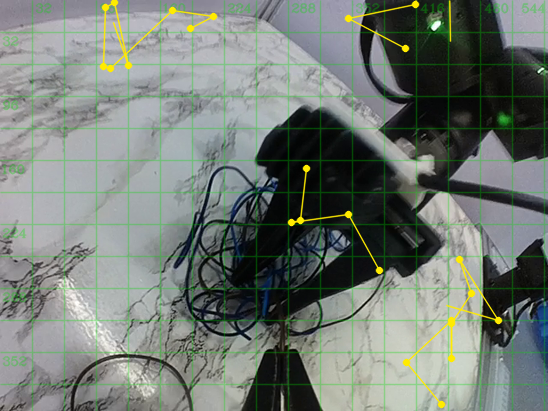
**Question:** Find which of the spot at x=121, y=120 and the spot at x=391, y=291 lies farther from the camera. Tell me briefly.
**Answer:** The spot at x=391, y=291 is further.

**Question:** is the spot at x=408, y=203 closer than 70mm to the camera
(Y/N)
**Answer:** N

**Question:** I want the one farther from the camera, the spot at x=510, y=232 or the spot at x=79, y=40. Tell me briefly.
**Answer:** The more distant is the spot at x=510, y=232.

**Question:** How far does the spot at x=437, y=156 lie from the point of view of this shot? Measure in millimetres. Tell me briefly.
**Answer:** 149mm or so.

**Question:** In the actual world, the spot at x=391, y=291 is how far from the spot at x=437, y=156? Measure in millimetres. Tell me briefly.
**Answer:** Approximately 167mm.

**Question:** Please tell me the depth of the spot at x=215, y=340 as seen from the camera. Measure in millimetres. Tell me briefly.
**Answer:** Maybe 163mm.

